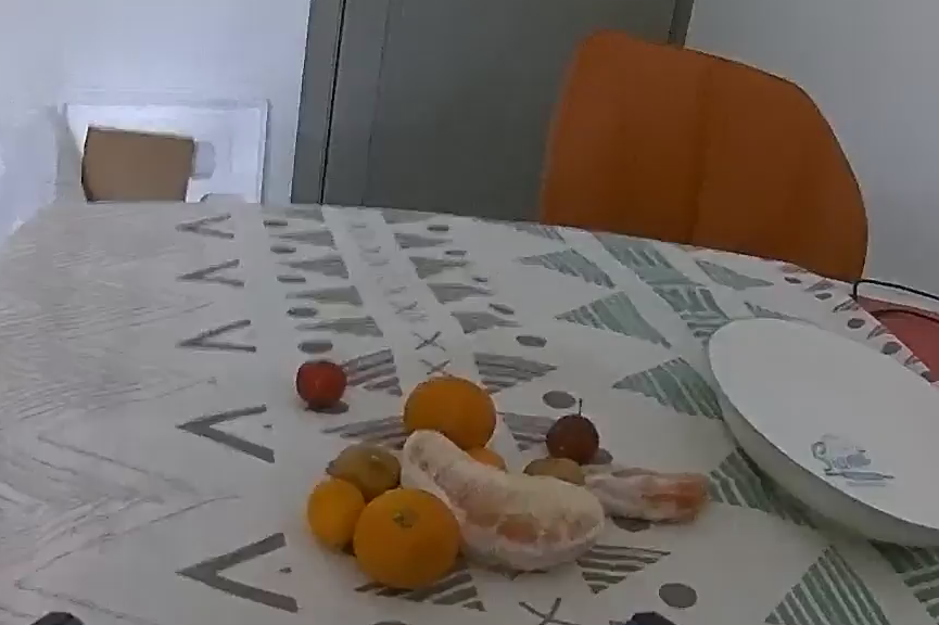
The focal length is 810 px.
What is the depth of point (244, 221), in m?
0.572
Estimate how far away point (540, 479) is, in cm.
32.1
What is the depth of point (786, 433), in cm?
41.2
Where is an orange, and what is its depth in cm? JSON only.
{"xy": [453, 406], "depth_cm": 34.5}
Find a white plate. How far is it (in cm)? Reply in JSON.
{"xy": [868, 435], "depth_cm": 42.2}
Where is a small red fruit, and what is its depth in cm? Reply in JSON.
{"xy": [320, 382], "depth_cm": 37.9}
